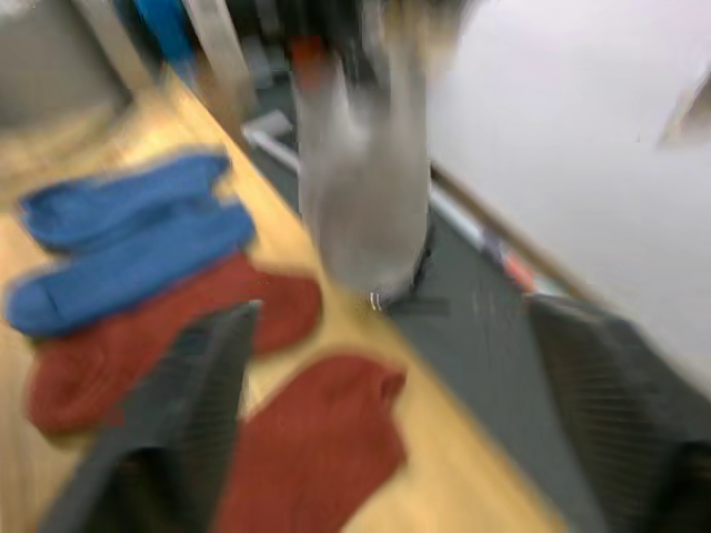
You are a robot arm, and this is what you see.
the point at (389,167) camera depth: 23.0 cm
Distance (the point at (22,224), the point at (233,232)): 17.0 cm
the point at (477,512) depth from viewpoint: 22.5 cm
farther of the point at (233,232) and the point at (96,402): the point at (233,232)
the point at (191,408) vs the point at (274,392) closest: the point at (191,408)
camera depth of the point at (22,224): 34.0 cm
